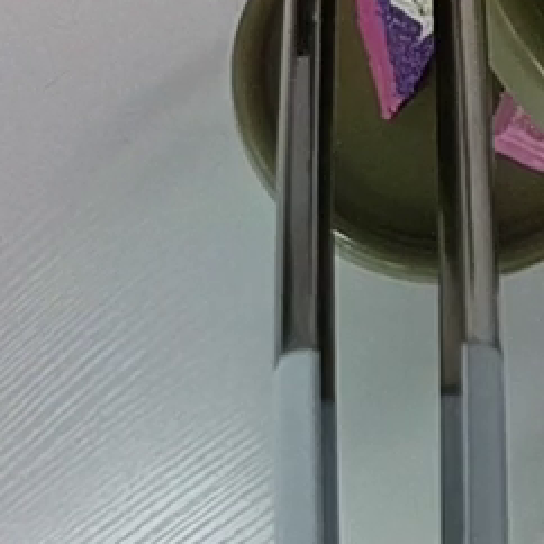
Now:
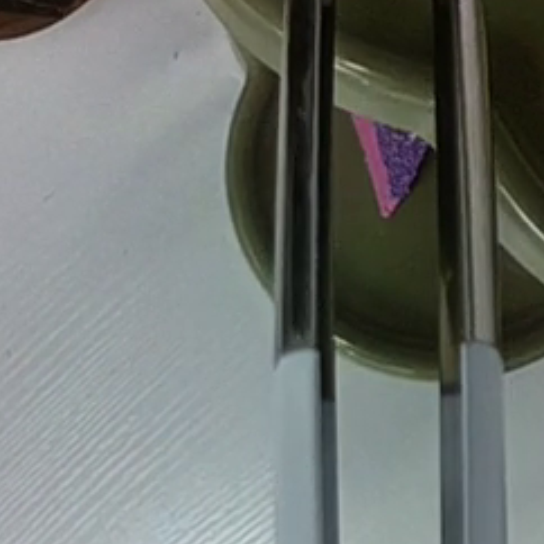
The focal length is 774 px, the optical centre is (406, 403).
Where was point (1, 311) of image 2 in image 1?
out of view
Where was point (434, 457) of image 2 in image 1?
[422, 356]
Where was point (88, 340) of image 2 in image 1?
[81, 226]
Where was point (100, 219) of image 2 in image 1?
[101, 107]
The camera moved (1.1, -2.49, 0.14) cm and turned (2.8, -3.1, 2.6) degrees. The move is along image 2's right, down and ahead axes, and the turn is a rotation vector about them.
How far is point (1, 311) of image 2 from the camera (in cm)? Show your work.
In image 1: out of view, so can't triangulate
Depth by eye ~ 28.4 cm
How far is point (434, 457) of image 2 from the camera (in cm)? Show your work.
In image 1: (422, 356)
Lens distortion: small
With the camera's turn undone = (422, 356) rotated by (-2.8, 3.1, -2.6) degrees = (463, 392)
Shift in y = 392 - 457 = -65 px
Pixels from centre = 392 - 403 = -11 px
Depth = (focal length * move down - pixels from centre * move ahead) / shift = (774 * (-2.49) - (-11) * 0.14) / (-65) = (-1927.26 - (-1.54)) / (-65) = -1925.72 / (-65) = 29.6 cm
